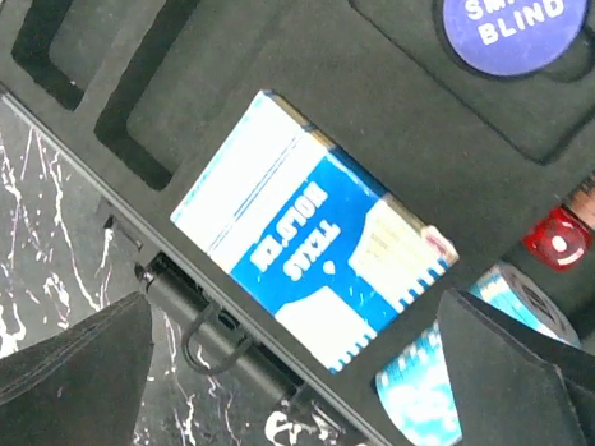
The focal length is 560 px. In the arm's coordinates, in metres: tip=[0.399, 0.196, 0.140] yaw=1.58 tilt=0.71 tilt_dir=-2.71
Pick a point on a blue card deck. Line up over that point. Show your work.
Blue card deck: at (310, 230)
Going straight down, the gripper lands at: (345, 248)
Offset right in the image ≈ -0.013 m
Offset up in the image ≈ 0.005 m
Image right, in the arm's axes = (cos(yaw), sin(yaw)) = (cos(1.58), sin(1.58)) = (-0.009, 1.000)
Image up, in the arm's axes = (-sin(yaw), cos(yaw)) = (-1.000, -0.009)
Move = offset right × image right + offset up × image up = -0.013 × (-0.009, 1.000) + 0.005 × (-1.000, -0.009) = (-0.005, -0.013) m
Goal = tip + move = (0.399, 0.196) + (-0.005, -0.013) = (0.394, 0.183) m
Distance to move = √((-0.005)² + (-0.013)²) = 0.014 m
Lined up before the move (within 0.02 m)? 0.014 < 0.02, so yes
